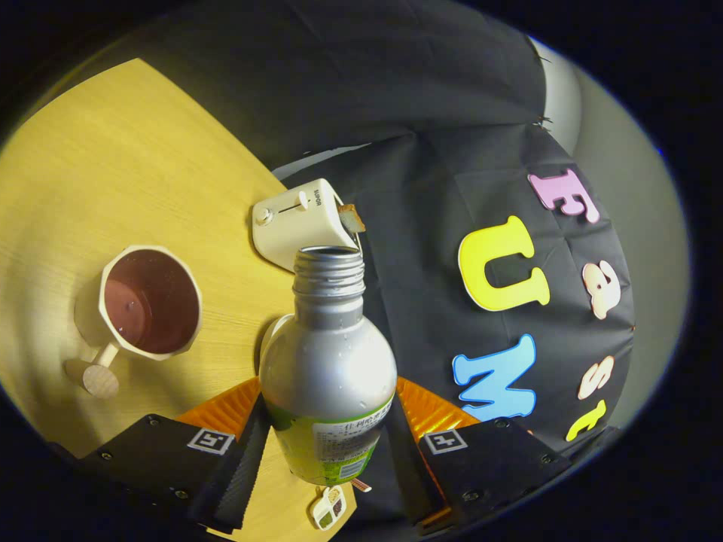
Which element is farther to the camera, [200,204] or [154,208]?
[200,204]

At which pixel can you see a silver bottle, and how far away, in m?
(327, 361), 0.086 m

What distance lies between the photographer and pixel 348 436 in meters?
0.087

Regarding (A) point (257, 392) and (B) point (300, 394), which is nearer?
(B) point (300, 394)

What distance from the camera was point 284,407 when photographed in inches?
3.34

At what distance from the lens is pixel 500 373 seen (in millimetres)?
595

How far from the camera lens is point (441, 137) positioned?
895 millimetres

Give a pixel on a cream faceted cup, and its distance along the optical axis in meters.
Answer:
(148, 301), 0.153 meters

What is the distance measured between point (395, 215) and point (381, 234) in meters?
0.095

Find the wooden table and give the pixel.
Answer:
[93, 173]

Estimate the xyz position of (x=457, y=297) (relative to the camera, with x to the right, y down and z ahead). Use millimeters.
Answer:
(288, 88, 694)

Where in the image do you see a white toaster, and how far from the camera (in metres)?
(299, 221), 0.400 metres

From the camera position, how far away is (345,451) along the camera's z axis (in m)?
0.092

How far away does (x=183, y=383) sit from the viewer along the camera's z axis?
0.186 metres

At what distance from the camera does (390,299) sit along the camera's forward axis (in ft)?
2.382

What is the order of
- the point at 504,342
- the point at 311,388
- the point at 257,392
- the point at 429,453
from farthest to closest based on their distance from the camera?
1. the point at 504,342
2. the point at 257,392
3. the point at 311,388
4. the point at 429,453

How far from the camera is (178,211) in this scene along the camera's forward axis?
26.7cm

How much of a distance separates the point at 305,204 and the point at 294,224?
0.044m

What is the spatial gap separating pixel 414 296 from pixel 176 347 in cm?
66.0

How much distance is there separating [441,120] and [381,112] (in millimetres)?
270

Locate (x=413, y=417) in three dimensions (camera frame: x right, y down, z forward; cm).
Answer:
(2.6, 7.4, 9.1)
